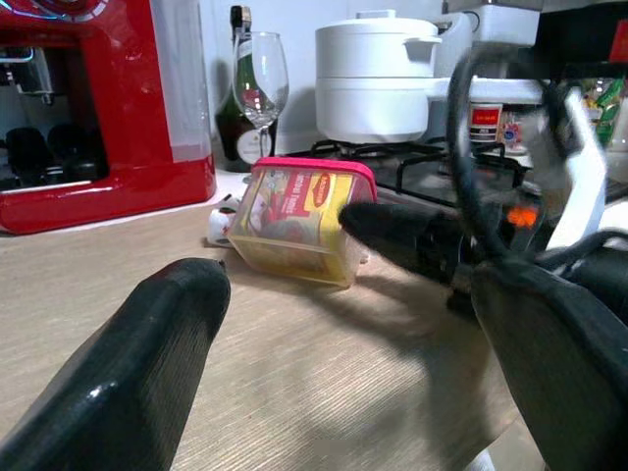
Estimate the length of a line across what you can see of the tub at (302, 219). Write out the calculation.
True size ≈ 8.4 cm
Opposite edges: (289, 276), (317, 159)
Size in the image = √((317 − 289)² + (276 − 159)²) = 120 px
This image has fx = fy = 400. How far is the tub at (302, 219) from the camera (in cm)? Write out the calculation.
Depth = focal length × true size ÷ size in the image = 400 × 8.4 ÷ 120 = 28.0 cm
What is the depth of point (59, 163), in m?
0.48
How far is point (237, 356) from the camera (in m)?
0.20
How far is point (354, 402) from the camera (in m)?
0.18
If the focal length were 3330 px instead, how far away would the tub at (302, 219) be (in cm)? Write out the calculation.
Depth = focal length × true size ÷ size in the image = 3330 × 8.4 ÷ 120 = 233.1 cm
